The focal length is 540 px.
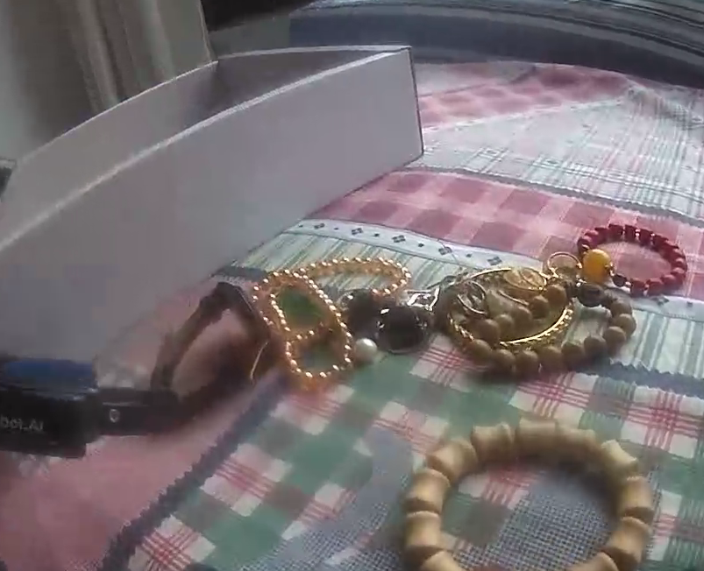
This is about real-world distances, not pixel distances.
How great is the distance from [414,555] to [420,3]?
74.9 cm

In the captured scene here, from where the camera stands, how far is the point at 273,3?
1021 millimetres

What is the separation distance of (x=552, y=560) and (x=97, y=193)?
0.30 metres

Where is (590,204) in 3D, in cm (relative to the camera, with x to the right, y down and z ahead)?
(16.2, -6.2, 34.8)

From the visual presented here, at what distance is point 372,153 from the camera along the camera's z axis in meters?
0.43

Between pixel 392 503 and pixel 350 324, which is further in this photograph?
pixel 350 324

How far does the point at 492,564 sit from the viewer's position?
162mm

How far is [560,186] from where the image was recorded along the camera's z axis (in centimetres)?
37.4

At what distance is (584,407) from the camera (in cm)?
20.8

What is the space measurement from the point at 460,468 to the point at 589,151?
0.34 metres

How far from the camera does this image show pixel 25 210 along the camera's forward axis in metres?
0.51

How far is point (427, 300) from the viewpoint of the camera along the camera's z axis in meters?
0.27

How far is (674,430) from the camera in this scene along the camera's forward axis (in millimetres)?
185

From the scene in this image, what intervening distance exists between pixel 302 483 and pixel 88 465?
0.401ft

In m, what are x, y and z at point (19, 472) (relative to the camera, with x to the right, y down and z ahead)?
(-0.194, 0.090, 0.251)

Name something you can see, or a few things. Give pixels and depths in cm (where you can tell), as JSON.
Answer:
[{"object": "red bead bracelet", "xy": [633, 258]}, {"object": "box", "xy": [195, 179], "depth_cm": 33.5}, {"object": "chunky wooden bracelet", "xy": [528, 521]}]

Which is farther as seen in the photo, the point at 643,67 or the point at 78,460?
the point at 643,67

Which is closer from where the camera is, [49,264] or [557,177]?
[49,264]
